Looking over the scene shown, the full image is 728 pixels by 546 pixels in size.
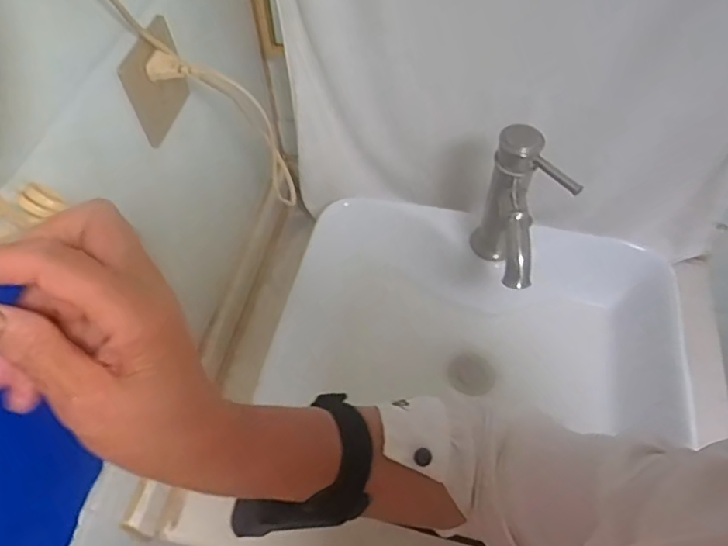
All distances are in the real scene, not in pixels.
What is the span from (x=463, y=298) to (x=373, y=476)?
0.472 meters

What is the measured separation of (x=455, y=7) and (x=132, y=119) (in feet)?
1.284

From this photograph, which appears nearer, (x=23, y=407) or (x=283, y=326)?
(x=23, y=407)

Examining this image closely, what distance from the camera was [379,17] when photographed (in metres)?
0.648

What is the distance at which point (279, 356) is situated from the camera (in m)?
0.687

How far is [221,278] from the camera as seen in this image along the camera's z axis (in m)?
0.733

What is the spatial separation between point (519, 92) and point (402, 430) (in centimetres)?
50.7

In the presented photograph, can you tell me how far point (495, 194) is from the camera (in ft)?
2.093

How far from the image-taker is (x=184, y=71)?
0.512 meters

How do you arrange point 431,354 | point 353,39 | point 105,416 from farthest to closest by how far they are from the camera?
point 431,354 → point 353,39 → point 105,416

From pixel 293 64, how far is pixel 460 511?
22.26 inches

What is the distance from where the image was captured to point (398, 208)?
75.4 centimetres

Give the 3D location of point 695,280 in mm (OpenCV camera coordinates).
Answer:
(529, 12, 869)

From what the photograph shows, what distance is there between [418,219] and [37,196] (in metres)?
0.516

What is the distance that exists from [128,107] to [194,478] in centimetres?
36.6

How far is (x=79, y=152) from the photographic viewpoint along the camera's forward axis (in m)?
0.456

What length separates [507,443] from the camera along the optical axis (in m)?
0.365

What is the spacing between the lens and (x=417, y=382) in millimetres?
747

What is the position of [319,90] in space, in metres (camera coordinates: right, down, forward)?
(-0.060, -0.245, 0.748)

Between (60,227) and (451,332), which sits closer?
(60,227)

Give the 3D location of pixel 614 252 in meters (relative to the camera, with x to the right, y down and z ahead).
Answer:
(0.315, -0.026, 0.688)

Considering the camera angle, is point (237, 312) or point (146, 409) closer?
point (146, 409)

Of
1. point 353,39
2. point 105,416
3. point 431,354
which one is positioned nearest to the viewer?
point 105,416
